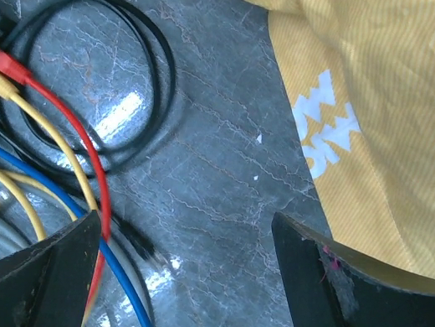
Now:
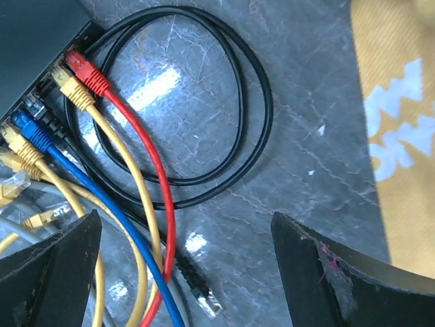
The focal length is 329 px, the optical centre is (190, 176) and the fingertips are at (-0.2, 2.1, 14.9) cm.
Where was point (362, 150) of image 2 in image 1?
[297, 152]
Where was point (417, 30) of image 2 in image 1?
[322, 46]
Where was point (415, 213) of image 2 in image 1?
[348, 202]
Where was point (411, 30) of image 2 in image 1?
[318, 46]
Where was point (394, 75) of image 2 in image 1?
[311, 84]
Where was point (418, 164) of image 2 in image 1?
[343, 159]
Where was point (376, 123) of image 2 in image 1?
[304, 127]
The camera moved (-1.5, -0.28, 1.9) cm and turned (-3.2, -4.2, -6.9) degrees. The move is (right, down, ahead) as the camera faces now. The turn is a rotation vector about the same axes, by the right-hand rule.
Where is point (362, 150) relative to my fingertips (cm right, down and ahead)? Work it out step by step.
Match in image 1: (297, 152)
Lens distortion: small
Corrected for the turn = (297, 152) rotated by (3.2, 4.2, 6.9) degrees = (328, 148)
Disparity in x = 328 - 362 = -34 px
Pixels from centre = 328 - 190 = 138 px
Depth = (focal length * move right - pixels from centre * move ahead) / disparity = (329 * (-1.5) - 138 * 1.9) / (-34) = (-493.5 - 262.2) / (-34) = -755.7 / (-34) = 22.2 cm
Right of the camera: about 11.8 cm
Down from the camera: about -1.8 cm
Offset = (right, down, depth) - fingertips = (11.8, -1.8, 22.2) - (-0.2, 2.1, 14.9) = (12.0, -3.9, 7.3) cm
Between the fingers? no
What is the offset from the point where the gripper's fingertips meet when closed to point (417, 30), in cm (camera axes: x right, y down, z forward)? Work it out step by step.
Match in image 1: (322, 46)
Lens distortion: small
Corrected for the turn = (322, 46) rotated by (3.2, 4.2, 6.9) degrees = (371, 39)
Disparity in x = 371 - 417 = -46 px
Pixels from centre = 371 - 190 = 181 px
Depth = (focal length * move right - pixels from centre * move ahead) / disparity = (329 * (-1.5) - 181 * 1.9) / (-46) = (-493.5 - 343.9) / (-46) = -837.4 / (-46) = 18.2 cm
Right of the camera: about 12.8 cm
Down from the camera: about -8.2 cm
Offset = (right, down, depth) - fingertips = (12.8, -8.2, 18.2) - (-0.2, 2.1, 14.9) = (13.0, -10.3, 3.3) cm
Between the fingers? no
